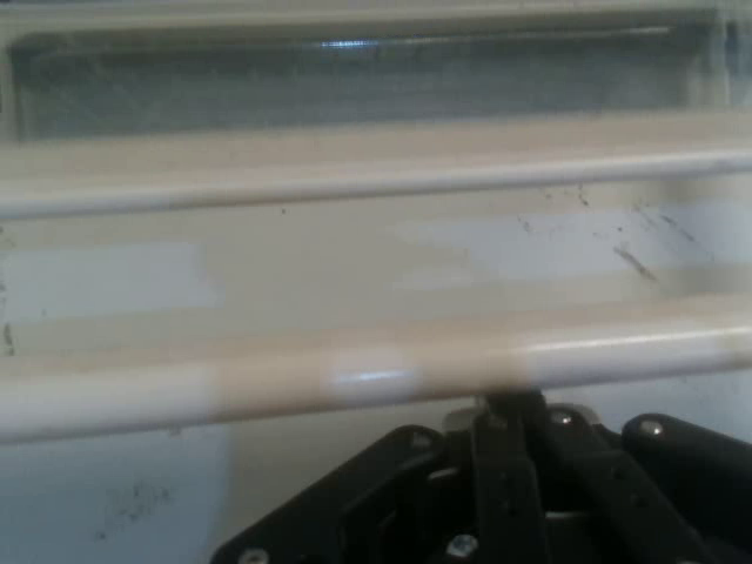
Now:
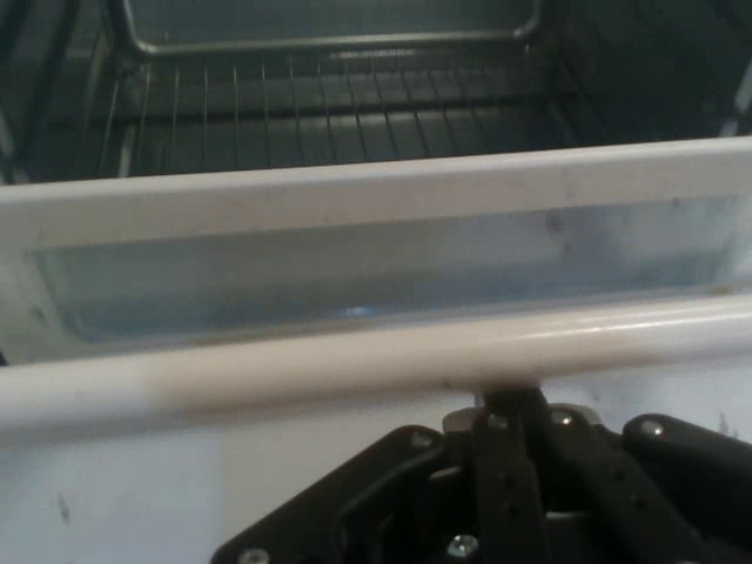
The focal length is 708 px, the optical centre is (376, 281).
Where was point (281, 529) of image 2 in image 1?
on the gripper
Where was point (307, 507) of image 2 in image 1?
on the gripper
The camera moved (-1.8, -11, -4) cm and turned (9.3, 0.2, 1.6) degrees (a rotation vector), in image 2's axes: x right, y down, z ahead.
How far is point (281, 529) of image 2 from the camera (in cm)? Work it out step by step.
Match in image 1: it moves with the camera, so can't triangulate
Depth by eye ≈ 10.7 cm
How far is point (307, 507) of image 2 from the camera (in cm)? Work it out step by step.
Match in image 1: it moves with the camera, so can't triangulate
Depth by eye ≈ 11.2 cm
